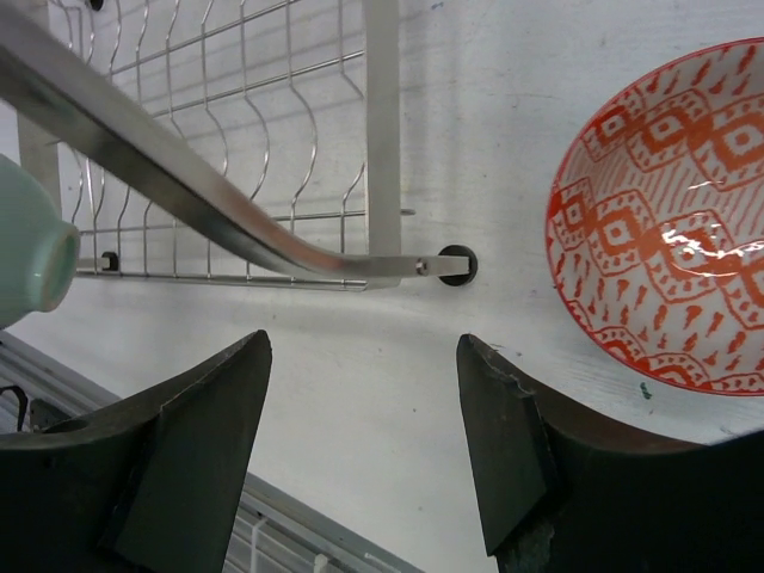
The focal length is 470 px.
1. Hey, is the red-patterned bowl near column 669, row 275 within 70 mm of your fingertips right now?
No.
